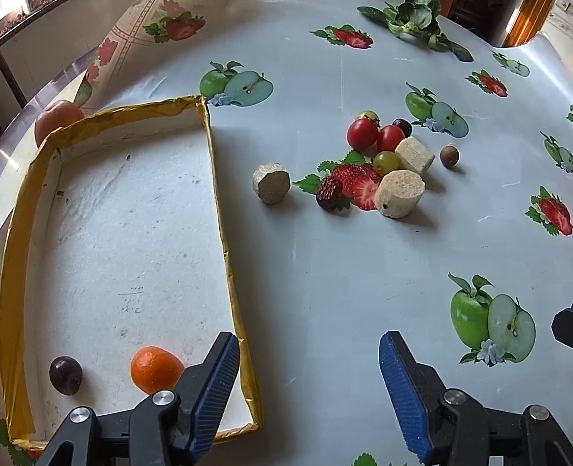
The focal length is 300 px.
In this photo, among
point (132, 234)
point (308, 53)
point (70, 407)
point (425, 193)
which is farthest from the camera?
point (308, 53)

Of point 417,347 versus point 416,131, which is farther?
point 416,131

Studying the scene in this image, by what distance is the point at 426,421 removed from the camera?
0.060 metres

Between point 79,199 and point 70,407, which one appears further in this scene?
point 79,199

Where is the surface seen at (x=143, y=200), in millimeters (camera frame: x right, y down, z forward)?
(-129, -31, 253)

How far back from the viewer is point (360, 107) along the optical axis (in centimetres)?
32.6

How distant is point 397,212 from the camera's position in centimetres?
24.5

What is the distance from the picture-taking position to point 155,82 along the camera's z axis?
1.112 ft

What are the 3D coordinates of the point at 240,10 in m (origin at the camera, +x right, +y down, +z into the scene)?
(-0.079, -0.356, 0.387)

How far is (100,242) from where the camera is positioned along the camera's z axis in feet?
0.752

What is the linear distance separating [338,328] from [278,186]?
121 millimetres

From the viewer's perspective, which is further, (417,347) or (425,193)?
(425,193)

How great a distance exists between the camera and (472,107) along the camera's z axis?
1.153 ft

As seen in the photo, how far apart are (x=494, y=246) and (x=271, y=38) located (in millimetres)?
381

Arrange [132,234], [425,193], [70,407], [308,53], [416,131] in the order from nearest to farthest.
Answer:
[70,407] < [132,234] < [425,193] < [416,131] < [308,53]

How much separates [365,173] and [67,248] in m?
0.288

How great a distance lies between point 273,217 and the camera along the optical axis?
0.249 meters

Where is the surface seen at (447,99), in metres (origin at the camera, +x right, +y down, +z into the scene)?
(0.216, -0.189, 0.349)

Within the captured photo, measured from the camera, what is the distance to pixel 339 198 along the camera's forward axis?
0.250 m

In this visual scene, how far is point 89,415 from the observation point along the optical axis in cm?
6.2

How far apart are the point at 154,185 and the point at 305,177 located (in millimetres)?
140

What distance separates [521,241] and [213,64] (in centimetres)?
41.5

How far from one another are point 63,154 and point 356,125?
12.42 inches
